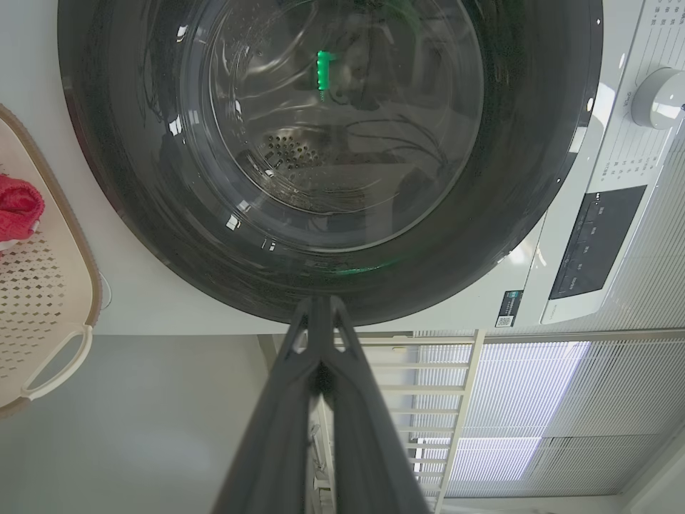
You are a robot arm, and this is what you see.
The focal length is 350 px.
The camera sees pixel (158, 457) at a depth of 31.0in.
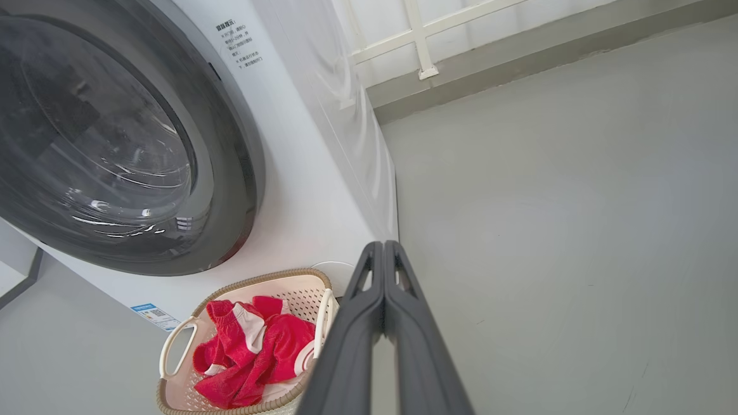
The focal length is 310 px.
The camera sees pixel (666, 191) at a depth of 20.9in.
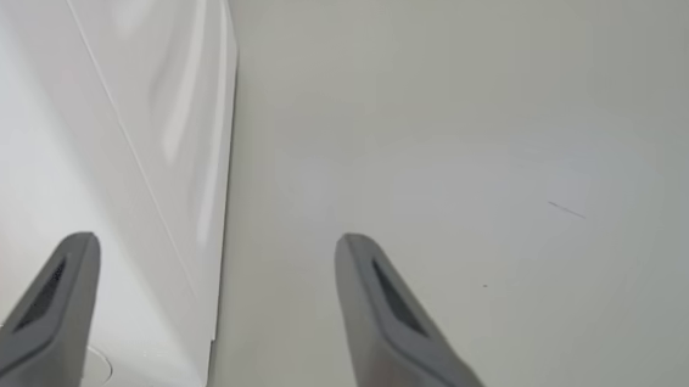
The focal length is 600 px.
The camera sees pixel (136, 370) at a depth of 14.8in.
